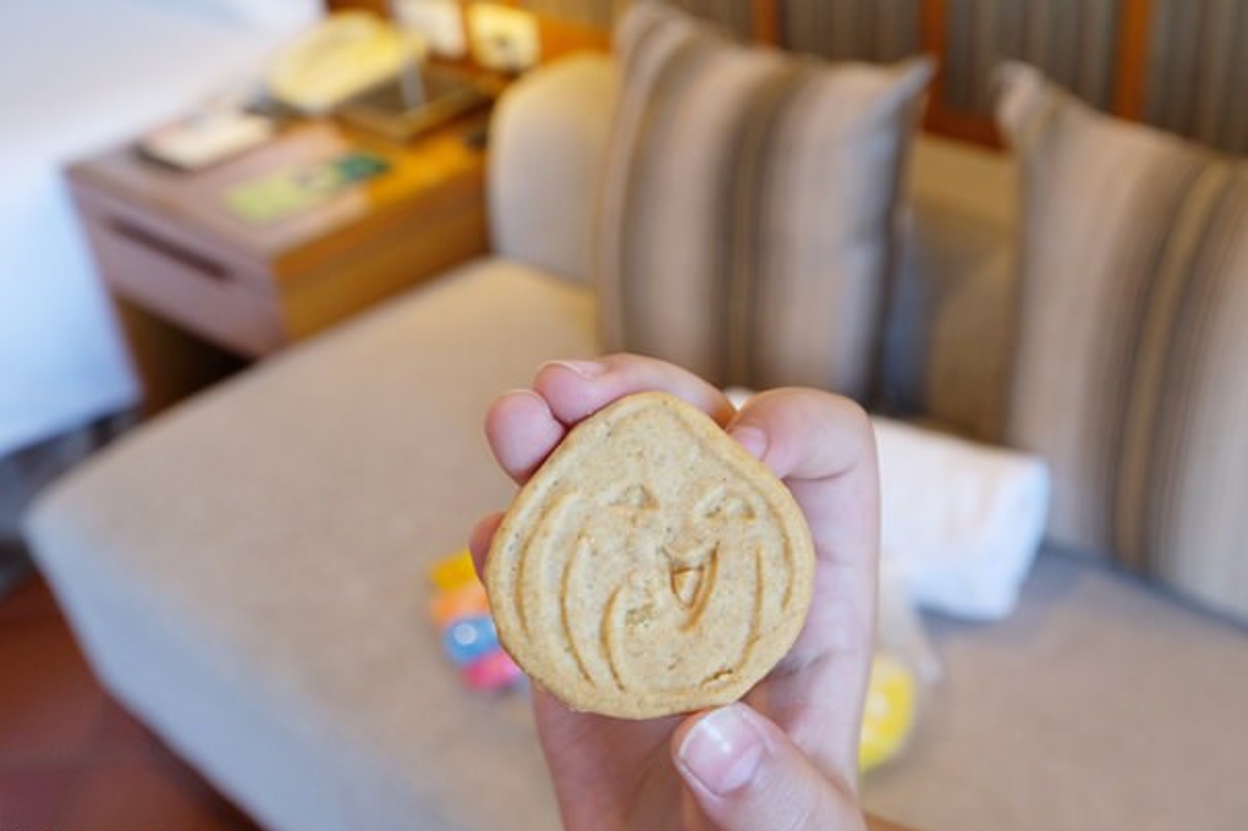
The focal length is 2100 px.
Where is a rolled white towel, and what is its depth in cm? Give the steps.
Position in the image: (960, 518)
Opposite edges: (890, 419), (1011, 611)
Size in the image = √((1011 - 890)² + (611 - 419)²) = 227 px
Real size ≈ 14.0 cm
Depth = focal length × real size / size in the image = 2100 × 14.0 / 227 = 129.5 cm
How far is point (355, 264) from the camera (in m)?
1.731
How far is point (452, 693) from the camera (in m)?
1.272
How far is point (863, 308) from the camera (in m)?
1.407
